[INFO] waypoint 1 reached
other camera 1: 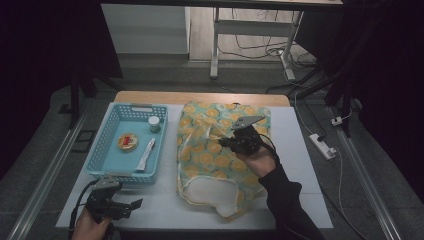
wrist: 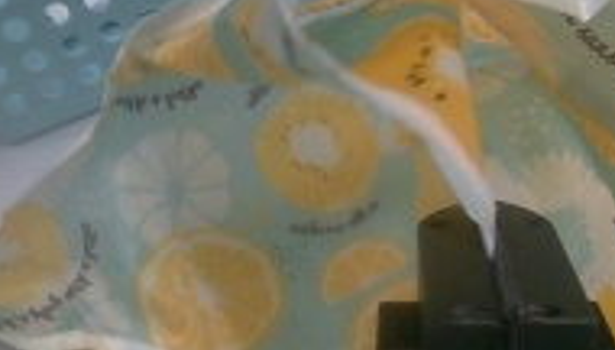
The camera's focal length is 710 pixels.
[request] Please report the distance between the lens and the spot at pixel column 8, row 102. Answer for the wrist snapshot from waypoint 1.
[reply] 11.5 inches.
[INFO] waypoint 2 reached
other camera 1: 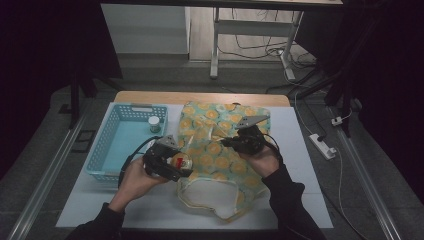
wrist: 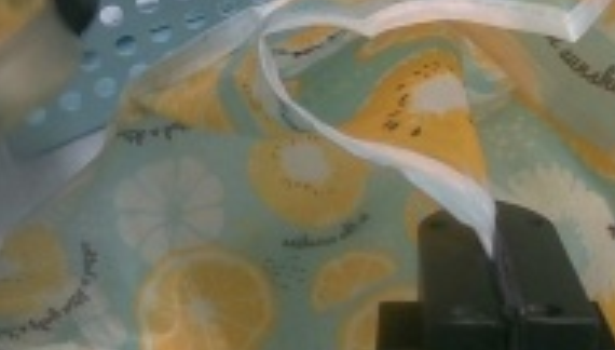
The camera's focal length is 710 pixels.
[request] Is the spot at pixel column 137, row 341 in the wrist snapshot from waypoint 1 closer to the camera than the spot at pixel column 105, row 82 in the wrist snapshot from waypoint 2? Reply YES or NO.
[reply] YES.
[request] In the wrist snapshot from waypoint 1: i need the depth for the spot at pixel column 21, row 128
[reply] 12.0 inches.
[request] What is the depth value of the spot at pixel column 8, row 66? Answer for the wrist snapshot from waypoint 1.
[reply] 11.1 inches.
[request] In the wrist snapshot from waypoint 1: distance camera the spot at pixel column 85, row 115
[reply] 12.4 inches.
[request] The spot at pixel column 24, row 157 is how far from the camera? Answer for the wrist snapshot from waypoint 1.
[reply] 12.1 inches.
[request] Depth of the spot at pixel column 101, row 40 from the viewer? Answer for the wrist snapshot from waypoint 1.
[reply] 11.4 inches.
